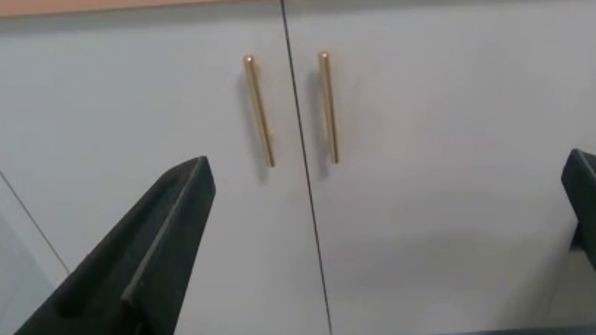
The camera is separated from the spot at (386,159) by 60.4 centimetres.
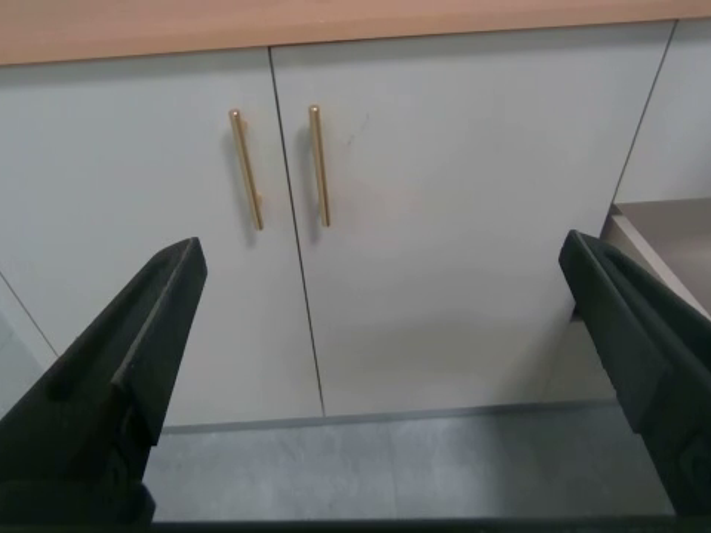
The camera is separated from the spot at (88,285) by 62.1 centimetres.
